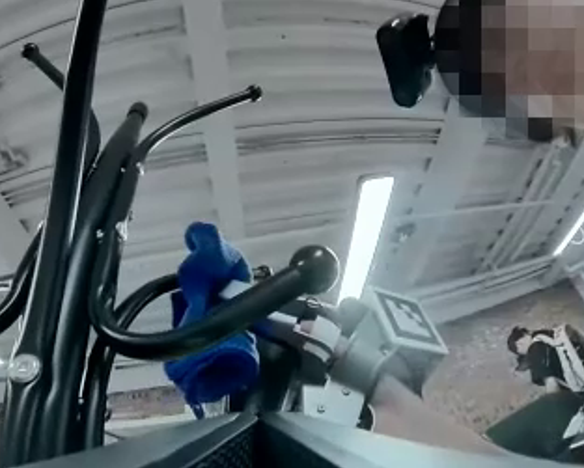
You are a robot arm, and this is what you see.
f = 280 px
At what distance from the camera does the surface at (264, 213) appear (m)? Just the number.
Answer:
2.1
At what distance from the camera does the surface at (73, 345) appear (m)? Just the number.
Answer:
0.1
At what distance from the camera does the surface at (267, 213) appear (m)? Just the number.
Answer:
2.1
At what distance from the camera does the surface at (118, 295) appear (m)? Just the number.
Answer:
2.2
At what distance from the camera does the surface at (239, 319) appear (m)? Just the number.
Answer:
0.1
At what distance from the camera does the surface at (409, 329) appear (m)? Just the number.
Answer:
0.2
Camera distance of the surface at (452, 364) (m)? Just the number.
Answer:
2.8
